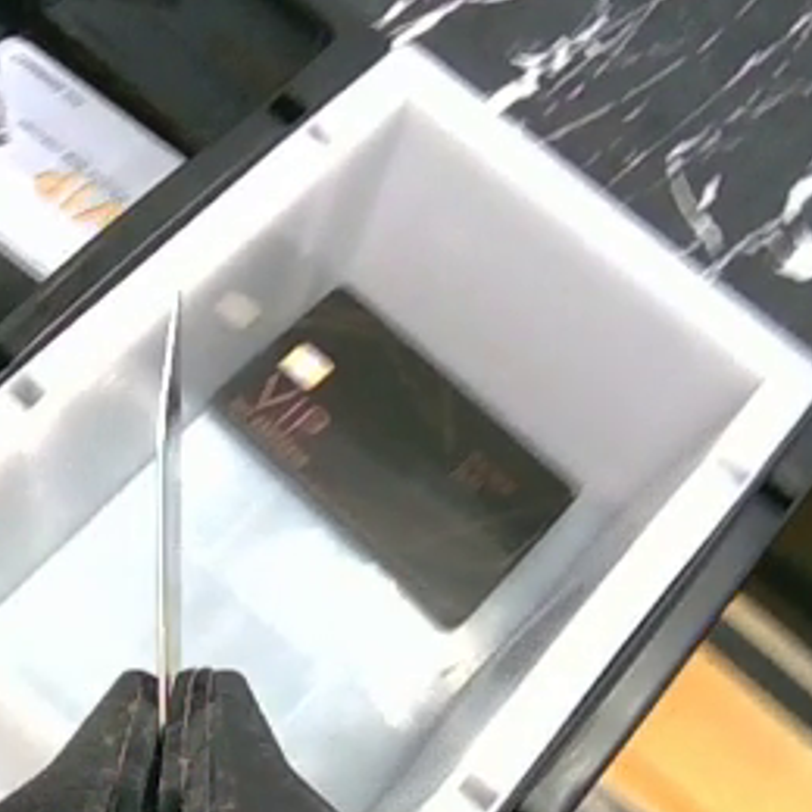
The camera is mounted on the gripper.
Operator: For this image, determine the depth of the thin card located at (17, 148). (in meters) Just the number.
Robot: 0.336
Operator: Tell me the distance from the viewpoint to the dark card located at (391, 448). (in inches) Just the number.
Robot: 12.6
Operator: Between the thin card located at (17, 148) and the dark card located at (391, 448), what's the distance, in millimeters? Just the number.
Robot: 132
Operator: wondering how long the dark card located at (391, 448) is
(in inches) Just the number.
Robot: 3.4
